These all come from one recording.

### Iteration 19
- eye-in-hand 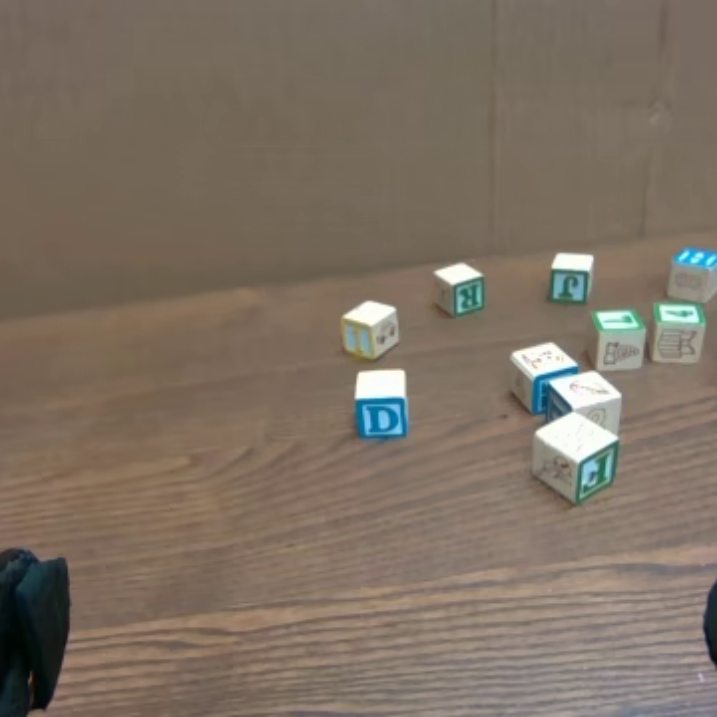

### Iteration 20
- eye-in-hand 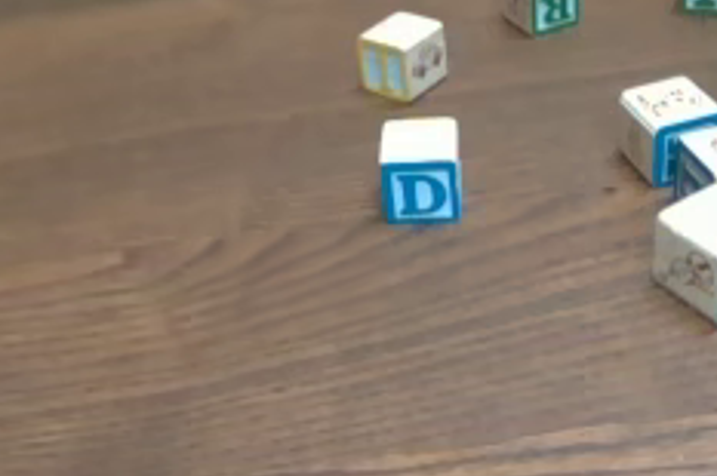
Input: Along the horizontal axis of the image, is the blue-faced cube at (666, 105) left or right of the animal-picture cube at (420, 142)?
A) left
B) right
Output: B
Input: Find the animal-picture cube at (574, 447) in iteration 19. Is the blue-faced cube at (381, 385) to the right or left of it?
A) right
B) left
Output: B
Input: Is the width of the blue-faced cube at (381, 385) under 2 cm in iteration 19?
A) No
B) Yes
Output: A
